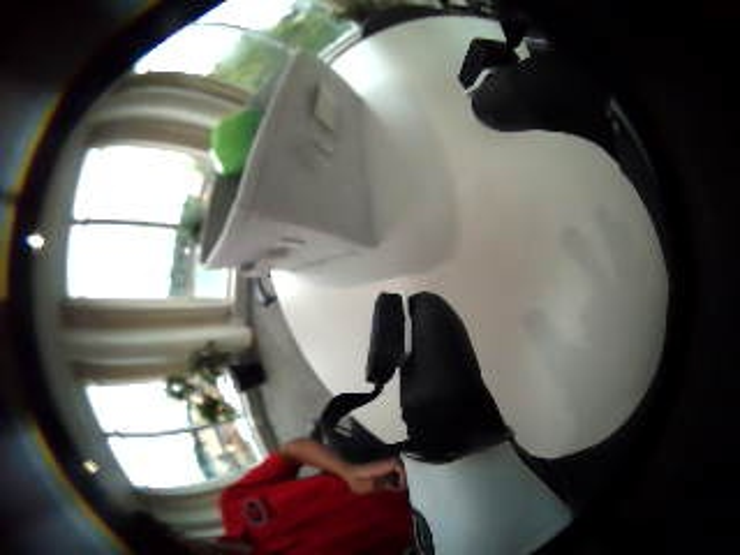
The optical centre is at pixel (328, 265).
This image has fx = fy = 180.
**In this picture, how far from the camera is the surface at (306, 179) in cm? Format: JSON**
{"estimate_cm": 13.6}

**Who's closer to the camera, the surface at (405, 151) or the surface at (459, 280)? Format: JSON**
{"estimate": "surface at (459, 280)"}

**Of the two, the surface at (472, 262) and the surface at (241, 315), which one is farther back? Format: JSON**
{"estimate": "surface at (241, 315)"}

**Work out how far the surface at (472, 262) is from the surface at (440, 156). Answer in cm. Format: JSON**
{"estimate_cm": 11.5}

